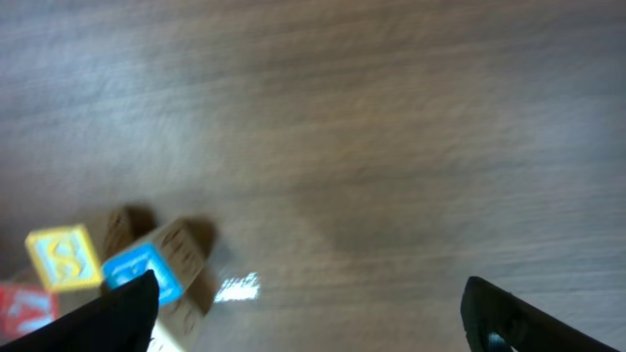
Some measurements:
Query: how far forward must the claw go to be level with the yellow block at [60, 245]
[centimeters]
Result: 4.4
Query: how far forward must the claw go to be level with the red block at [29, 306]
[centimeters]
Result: 4.0
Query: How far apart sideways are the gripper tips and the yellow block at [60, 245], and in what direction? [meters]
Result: 0.114 to the left
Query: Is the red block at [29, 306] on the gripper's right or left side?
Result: left
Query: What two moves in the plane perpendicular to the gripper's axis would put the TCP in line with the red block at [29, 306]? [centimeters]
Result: 13.6 to the left, 5.0 down
